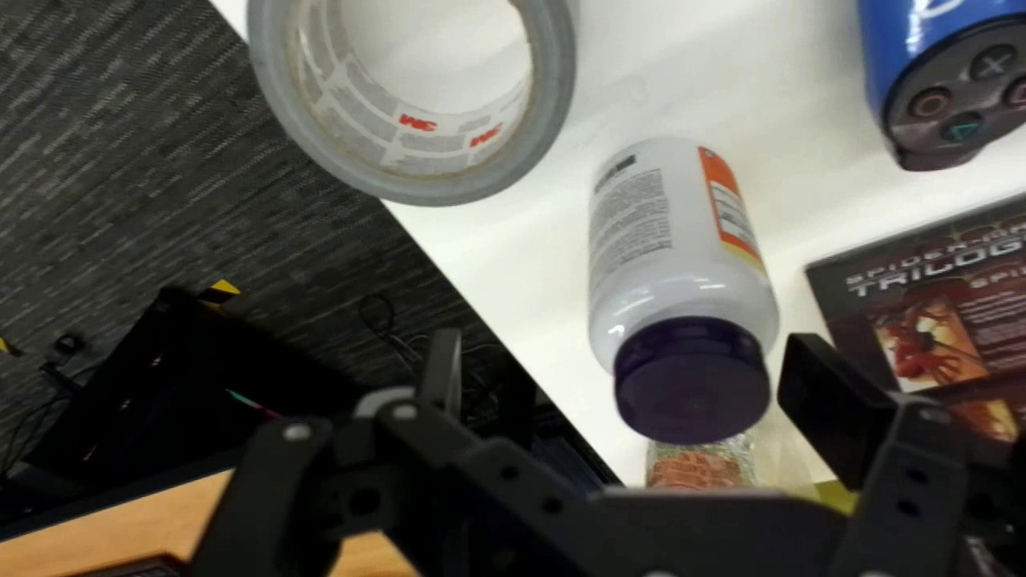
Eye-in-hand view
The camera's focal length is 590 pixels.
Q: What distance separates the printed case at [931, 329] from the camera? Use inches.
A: I'd say 9.3 in.
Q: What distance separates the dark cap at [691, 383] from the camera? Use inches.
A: I'd say 6.8 in.
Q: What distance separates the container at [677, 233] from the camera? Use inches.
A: I'd say 7.4 in.
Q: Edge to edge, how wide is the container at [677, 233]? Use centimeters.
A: I'd estimate 5.7 cm.
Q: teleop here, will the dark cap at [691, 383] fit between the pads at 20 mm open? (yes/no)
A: No.
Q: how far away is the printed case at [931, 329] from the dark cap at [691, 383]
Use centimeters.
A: 13.0 cm
